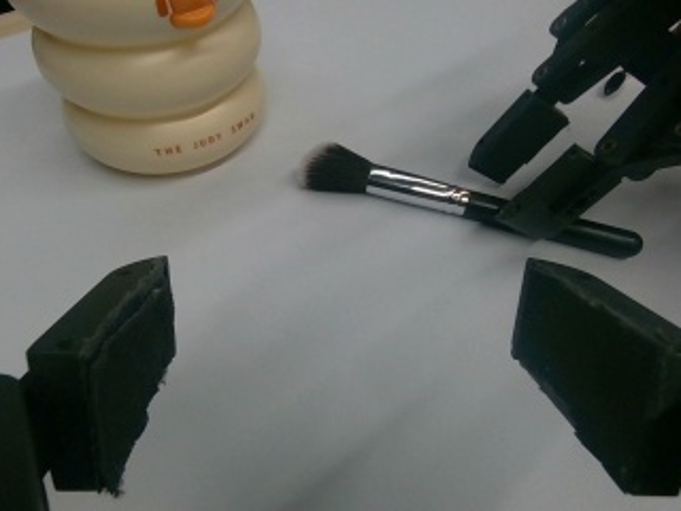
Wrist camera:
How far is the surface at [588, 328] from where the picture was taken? approx. 3.2 inches
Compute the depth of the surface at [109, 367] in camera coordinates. approx. 2.6 inches
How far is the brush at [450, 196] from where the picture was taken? approx. 8.6 inches
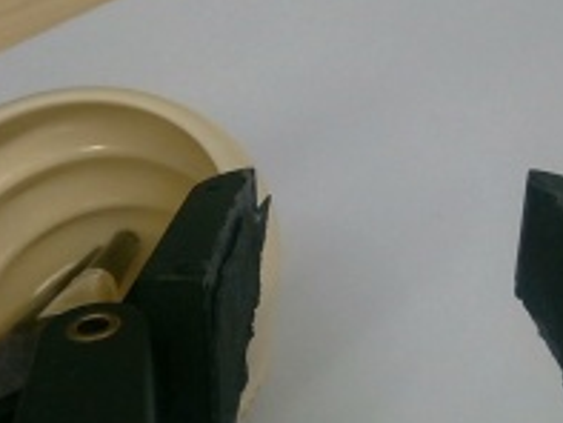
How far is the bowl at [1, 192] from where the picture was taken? approx. 7.8 inches
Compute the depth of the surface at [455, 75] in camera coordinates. approx. 12.8 inches
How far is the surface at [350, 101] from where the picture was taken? approx. 12.3 inches
